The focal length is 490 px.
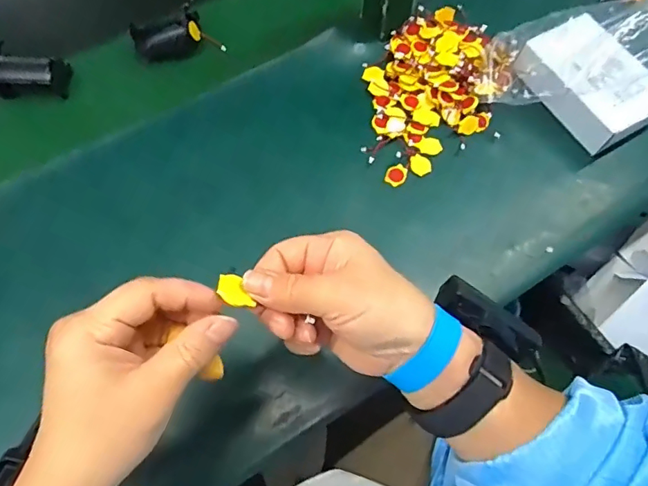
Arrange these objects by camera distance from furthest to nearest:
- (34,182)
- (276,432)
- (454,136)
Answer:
(454,136), (34,182), (276,432)

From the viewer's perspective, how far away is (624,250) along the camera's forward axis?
0.650 meters

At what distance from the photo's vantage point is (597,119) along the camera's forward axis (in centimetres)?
50.0

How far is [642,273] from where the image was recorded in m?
0.617

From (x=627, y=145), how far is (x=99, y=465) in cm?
56.9

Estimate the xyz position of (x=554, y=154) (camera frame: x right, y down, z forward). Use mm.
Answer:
(243, -94, 521)

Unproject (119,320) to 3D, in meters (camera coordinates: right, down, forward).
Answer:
(-0.102, 0.038, 0.246)

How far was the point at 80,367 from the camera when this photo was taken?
235 mm

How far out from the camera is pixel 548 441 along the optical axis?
0.908ft

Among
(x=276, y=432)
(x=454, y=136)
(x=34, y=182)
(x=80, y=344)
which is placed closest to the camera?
(x=80, y=344)

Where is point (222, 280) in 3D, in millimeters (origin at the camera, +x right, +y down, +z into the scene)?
(-57, 21, 278)

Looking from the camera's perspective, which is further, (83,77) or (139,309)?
(83,77)

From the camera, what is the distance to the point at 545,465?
0.904 ft

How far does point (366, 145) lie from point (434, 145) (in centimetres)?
7.2

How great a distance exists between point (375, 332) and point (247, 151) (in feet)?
0.933

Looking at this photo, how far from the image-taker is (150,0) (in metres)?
0.637

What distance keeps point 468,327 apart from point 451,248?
177 millimetres

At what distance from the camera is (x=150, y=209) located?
1.551 feet

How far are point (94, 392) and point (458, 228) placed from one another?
355 millimetres

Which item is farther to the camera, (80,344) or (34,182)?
(34,182)

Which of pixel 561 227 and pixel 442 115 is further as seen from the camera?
pixel 442 115

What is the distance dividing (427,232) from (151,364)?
0.308m

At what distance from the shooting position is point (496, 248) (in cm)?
47.2
